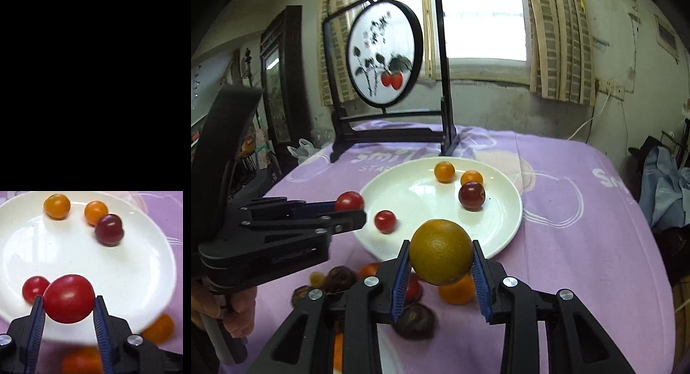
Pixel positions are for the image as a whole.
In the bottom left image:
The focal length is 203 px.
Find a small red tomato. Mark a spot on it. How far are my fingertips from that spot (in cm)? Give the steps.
Where the fingertips would meet: pixel (67, 305), depth ≈ 13.1 cm
Small red tomato: pixel (35, 287), depth ≈ 19.7 cm
Ahead = object depth - fingertip depth = 19.7 - 13.1 = 6.6 cm
Right of the fingertips ≈ -3.3 cm
Down from the fingertips ≈ 0.0 cm
Total distance = sqrt(ahead^2 + right^2 + down^2) = sqrt(6.6^2 + (-3.3)^2 + 0.0^2) = 7.4 cm
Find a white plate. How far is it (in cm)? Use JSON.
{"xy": [12, 246], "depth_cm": 26.7}
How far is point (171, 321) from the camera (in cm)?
18.9
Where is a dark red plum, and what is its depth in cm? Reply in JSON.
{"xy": [109, 230], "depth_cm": 26.6}
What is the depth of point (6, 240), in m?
0.269
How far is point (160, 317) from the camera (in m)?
0.192
